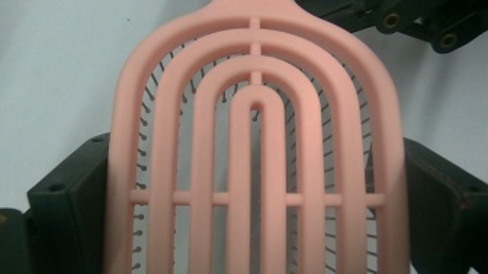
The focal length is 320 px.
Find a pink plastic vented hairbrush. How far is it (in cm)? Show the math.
Pixel: (270, 228)
Endpoints: (109, 171), (404, 171)
Apparent size = 404 - 109 = 295 px
Physical size ≈ 7.6 cm
Distance = focal length · physical size / apparent size = 320 · 7.6 / 295 = 8.2 cm
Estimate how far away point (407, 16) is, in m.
0.11
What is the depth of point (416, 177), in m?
0.08
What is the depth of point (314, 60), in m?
0.08
